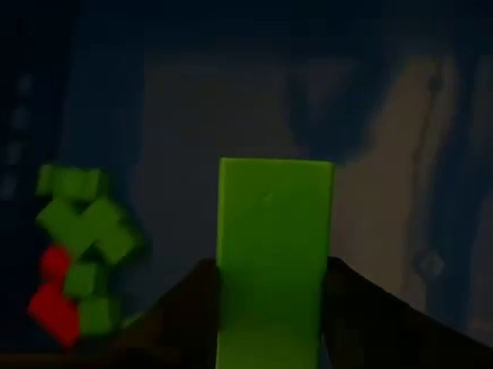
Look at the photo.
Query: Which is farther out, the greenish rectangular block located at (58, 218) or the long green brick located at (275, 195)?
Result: The greenish rectangular block
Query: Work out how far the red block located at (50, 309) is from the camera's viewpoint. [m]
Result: About 0.342 meters
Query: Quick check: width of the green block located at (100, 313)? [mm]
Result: About 35 millimeters
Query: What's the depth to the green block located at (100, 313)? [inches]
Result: About 12.8 inches
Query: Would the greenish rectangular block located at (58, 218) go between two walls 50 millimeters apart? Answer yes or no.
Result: Yes
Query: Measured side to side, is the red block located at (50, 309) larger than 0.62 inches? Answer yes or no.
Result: Yes
